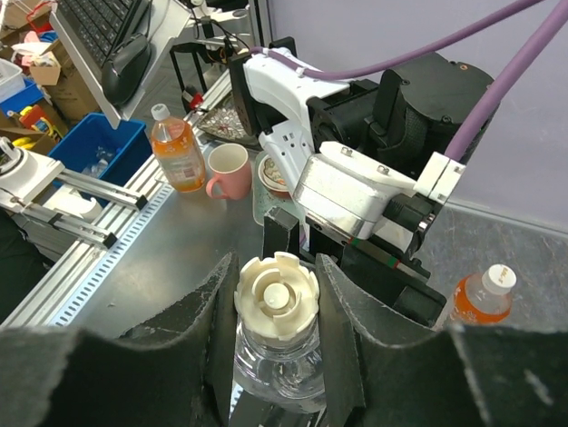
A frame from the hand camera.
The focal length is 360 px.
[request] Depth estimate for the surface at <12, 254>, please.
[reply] 30.8 inches
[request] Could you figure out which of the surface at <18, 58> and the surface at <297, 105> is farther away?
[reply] The surface at <18, 58>
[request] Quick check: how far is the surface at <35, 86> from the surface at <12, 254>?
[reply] 70.4 inches
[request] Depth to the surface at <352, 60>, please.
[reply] 25.1 inches
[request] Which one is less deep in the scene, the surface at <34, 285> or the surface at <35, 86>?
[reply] The surface at <34, 285>
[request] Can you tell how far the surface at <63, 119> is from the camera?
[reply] 90.2 inches
